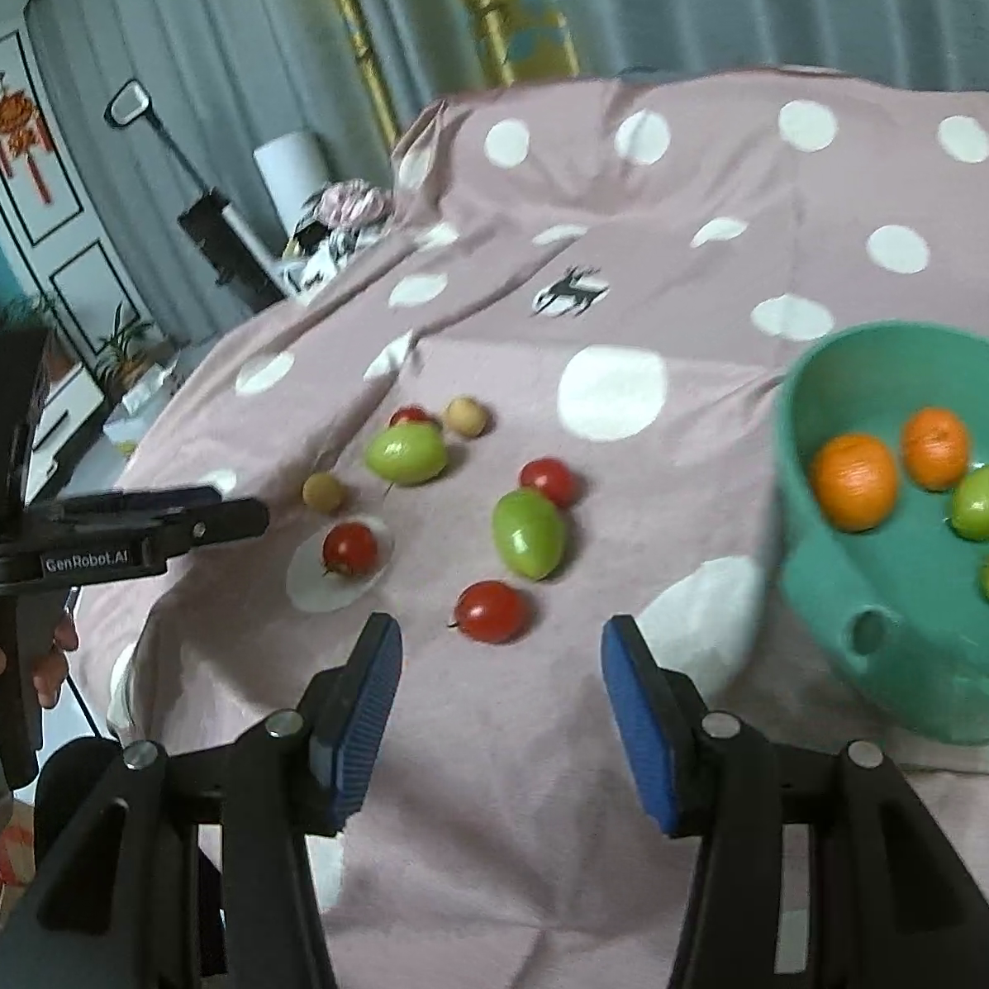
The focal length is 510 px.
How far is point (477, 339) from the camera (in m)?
0.391
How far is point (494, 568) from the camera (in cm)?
25.1
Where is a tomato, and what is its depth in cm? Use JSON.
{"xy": [492, 610], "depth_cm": 20.8}
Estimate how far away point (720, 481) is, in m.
0.228
